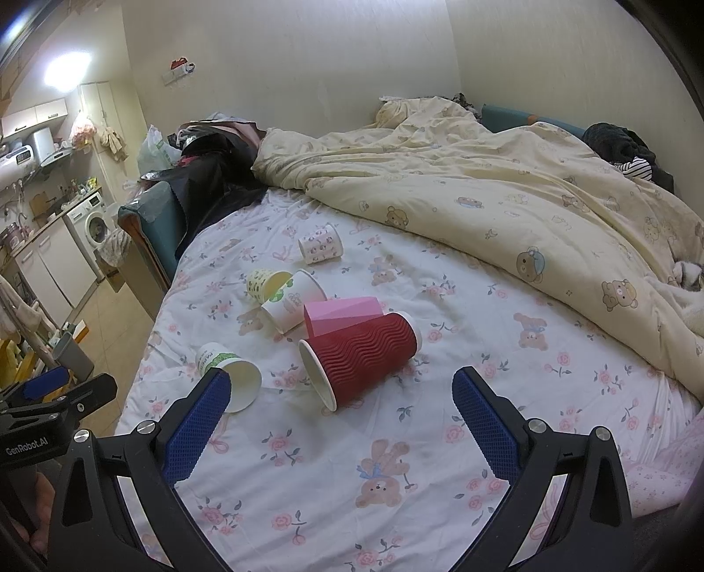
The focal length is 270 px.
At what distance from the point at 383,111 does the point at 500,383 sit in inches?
50.95

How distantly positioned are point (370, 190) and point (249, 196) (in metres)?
0.55

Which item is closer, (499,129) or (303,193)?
(303,193)

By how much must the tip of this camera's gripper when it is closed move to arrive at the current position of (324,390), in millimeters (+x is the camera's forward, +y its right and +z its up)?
(170, -20, -76)

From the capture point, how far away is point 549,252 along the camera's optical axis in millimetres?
314

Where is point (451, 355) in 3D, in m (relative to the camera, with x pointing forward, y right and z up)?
(0.318, 0.140, -0.079)

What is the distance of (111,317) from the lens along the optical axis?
1394mm

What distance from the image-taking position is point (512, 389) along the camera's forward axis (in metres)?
0.25

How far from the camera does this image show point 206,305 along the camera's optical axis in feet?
1.55

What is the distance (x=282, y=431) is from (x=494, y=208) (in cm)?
49.9

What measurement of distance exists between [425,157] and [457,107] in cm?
61.4

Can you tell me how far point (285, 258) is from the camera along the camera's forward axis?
0.56m

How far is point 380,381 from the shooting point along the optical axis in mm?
315

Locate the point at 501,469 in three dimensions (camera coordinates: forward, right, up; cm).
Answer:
(6.3, 5.2, -5.7)

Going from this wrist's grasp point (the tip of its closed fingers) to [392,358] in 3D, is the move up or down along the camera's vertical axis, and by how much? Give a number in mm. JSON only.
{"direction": "down", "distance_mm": 37}

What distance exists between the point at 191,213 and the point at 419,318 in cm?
67.4

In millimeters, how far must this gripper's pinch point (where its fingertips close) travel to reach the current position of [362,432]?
181

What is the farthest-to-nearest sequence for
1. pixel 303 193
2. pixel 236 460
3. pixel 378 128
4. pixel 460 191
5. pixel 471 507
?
pixel 378 128, pixel 303 193, pixel 460 191, pixel 236 460, pixel 471 507

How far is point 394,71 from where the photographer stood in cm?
121.6

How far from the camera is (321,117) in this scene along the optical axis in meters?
1.37

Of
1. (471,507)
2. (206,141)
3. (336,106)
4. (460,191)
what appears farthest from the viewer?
(336,106)

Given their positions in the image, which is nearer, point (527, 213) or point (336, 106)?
point (527, 213)

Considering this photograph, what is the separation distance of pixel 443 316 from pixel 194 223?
70.4 cm

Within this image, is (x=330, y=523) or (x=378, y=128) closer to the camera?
(x=330, y=523)

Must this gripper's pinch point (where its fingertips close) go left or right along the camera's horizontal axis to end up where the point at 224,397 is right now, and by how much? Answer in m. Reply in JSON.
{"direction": "left", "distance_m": 0.052}

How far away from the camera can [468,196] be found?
1.545ft

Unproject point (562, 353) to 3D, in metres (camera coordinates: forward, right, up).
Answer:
(0.258, 0.287, -0.079)
